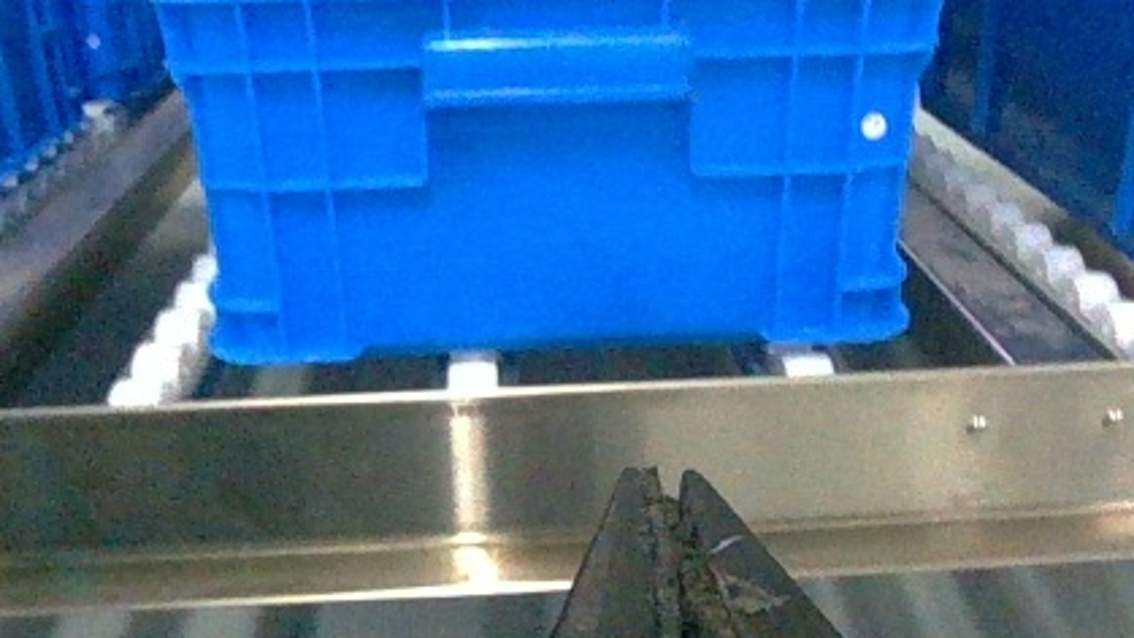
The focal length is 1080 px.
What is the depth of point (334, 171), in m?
0.438
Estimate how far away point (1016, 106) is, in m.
0.706
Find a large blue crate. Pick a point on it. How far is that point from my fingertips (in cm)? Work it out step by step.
Where the fingertips would meet: at (643, 526), depth ≈ 10.1 cm
Large blue crate: at (512, 120), depth ≈ 42.9 cm
Forward = object depth − fingertip depth = 42.9 − 10.1 = 32.8 cm
Right of the fingertips ≈ -2.3 cm
Down from the fingertips ≈ -8.7 cm
Total distance = √(forward² + right² + down²) = √(32.8² + (-2.3)² + (-8.7)²) = 34.0 cm
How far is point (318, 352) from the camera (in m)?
0.475
